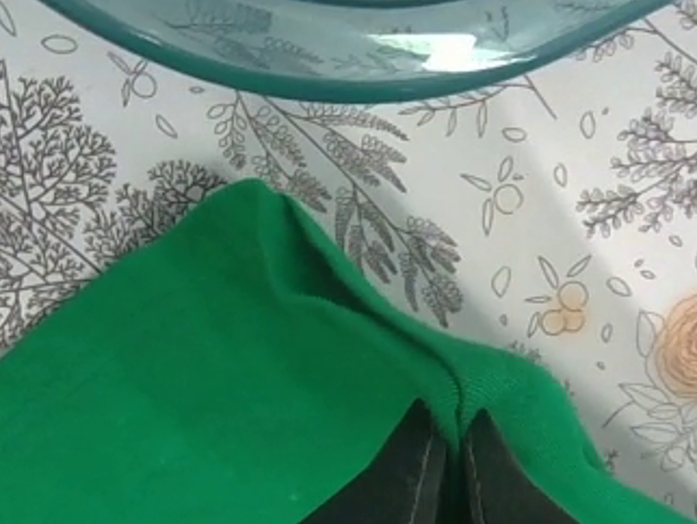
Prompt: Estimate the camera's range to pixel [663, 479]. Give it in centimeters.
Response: 26.9 cm

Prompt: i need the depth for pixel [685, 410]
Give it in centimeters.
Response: 26.1 cm

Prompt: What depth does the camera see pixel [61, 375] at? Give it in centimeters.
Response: 23.4 cm

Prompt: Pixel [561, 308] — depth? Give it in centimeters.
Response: 24.4 cm

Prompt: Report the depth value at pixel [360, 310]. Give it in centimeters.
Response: 22.0 cm

